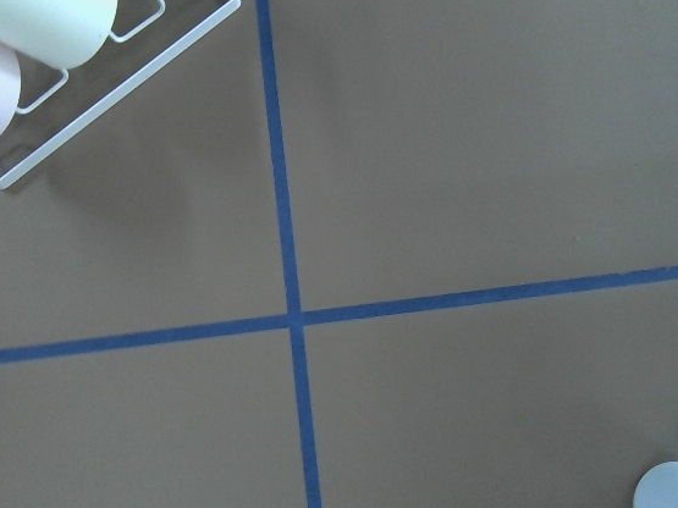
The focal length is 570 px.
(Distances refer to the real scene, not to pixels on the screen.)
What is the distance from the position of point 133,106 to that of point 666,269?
1.326 feet

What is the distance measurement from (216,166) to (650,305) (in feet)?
1.071

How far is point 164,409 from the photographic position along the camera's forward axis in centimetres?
39.8

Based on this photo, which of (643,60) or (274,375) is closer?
(274,375)

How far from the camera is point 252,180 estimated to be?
0.413m

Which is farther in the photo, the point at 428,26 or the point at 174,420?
the point at 428,26

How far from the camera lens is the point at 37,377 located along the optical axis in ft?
1.305

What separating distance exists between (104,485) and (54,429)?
0.053m

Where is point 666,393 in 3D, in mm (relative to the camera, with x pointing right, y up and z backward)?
(229, -98, -404)

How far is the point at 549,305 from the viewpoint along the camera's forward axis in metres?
0.409

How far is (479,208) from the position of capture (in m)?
0.414

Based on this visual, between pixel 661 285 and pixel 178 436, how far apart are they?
358 mm

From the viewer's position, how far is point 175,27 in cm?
41.9

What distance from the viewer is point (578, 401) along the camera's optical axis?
403mm

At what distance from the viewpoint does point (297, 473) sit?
395 mm

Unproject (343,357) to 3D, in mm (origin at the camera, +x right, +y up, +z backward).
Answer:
(3, -73, -403)

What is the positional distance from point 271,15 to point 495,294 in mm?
265

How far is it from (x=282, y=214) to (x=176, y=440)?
17.6 centimetres

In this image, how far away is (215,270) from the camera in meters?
0.407

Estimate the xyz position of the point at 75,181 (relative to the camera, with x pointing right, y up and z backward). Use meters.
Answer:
(-0.194, 0.053, -0.411)
